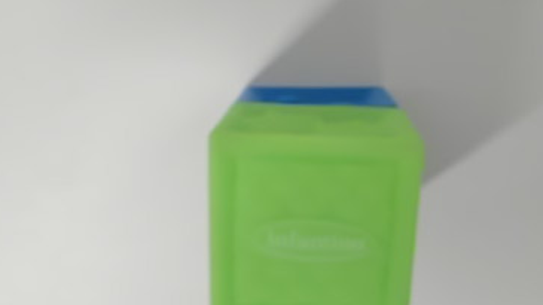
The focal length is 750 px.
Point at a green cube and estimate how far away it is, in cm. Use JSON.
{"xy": [317, 167], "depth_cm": 19.0}
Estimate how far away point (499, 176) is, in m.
0.296
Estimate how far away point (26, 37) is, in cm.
28.2
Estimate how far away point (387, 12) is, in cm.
27.8
